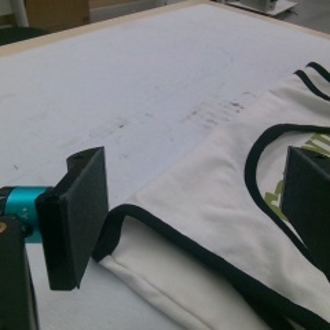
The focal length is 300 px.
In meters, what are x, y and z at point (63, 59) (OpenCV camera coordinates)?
(-0.126, -0.131, 0.373)

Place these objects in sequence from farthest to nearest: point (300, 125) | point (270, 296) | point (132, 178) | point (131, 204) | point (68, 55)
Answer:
point (68, 55), point (300, 125), point (132, 178), point (131, 204), point (270, 296)

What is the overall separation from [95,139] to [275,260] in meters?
0.170

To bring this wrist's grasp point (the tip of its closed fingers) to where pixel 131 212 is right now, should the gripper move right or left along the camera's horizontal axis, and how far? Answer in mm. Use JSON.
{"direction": "left", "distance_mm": 33}

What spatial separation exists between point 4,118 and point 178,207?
18.2 cm

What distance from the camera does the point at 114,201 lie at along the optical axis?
0.688 feet

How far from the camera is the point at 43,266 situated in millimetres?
171

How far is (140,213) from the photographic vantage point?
189 millimetres

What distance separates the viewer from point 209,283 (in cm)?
17.0

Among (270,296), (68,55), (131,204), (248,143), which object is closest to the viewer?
(270,296)

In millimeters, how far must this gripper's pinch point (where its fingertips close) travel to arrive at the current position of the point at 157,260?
83

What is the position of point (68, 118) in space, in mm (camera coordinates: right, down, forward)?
(-90, -43, 279)

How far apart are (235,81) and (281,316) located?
10.79 inches

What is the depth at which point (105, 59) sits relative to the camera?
37.9 centimetres

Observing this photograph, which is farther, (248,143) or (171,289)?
(248,143)

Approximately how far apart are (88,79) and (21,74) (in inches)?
2.95

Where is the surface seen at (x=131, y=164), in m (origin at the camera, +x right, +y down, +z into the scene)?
(-0.027, -0.001, 0.239)

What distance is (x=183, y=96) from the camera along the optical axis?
0.324 meters

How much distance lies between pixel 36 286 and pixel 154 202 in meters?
0.089

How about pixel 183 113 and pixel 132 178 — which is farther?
pixel 183 113

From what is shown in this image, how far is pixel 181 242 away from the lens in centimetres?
18.0

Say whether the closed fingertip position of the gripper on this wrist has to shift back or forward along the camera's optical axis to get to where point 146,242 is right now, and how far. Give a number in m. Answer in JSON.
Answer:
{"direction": "forward", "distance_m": 0.073}

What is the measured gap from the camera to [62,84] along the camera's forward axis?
326 mm

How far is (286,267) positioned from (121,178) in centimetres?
12.8

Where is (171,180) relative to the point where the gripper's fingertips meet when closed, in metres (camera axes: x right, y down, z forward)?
(-0.006, 0.005, 0.115)

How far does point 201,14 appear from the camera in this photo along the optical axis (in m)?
0.561

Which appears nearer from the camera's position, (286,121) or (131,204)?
(131,204)
